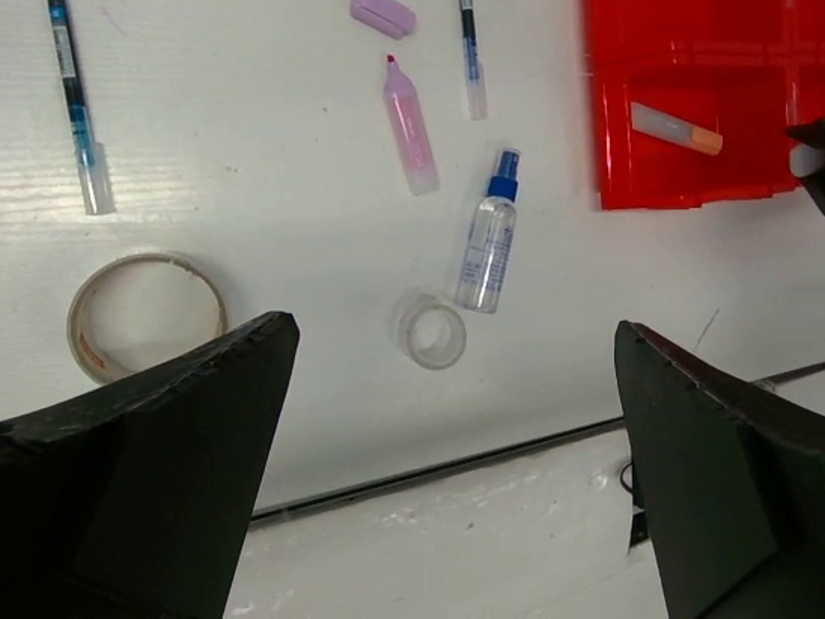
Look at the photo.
The bottle seen at column 494, row 223 — how wide is it in reality, in inches? Return JSON.
=> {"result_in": 1.3}
Measure longest side of the bottle seen at column 494, row 223. Report lengths in inches. Return JSON.
=> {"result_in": 5.1}
closest to cam between the bottle seen at column 494, row 223 and the marker seen at column 95, row 189? Return JSON.
=> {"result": "marker"}
How far back from the lens is the tape roll seen at column 119, row 336, in inches? Return JSON.
=> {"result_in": 14.6}
Looking at this photo, what's the depth of the cap seen at column 503, row 186, in inches? Return JSON.
=> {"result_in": 18.3}
